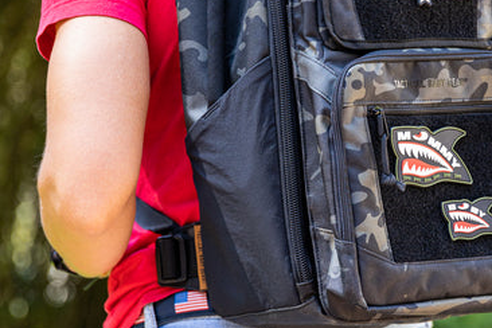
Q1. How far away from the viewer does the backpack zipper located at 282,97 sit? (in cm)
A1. 126.0 cm

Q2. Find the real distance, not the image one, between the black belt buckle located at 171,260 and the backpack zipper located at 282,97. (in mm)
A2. 202 mm

